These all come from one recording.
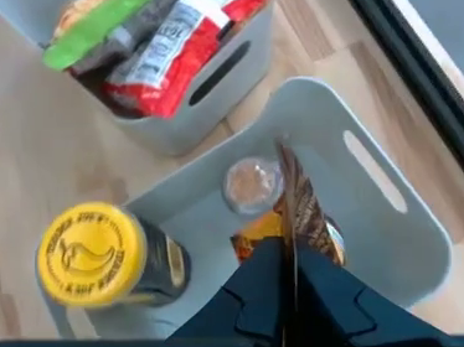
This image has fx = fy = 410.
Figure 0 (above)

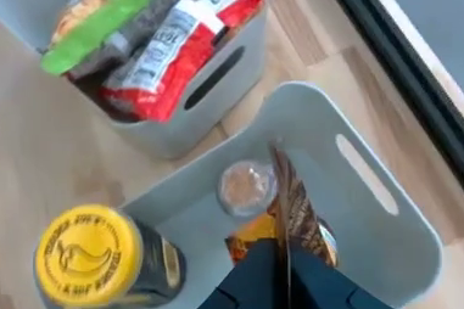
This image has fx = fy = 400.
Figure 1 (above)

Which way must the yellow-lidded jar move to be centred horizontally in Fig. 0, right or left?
right
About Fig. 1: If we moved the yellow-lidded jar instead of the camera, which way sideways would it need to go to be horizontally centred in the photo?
right
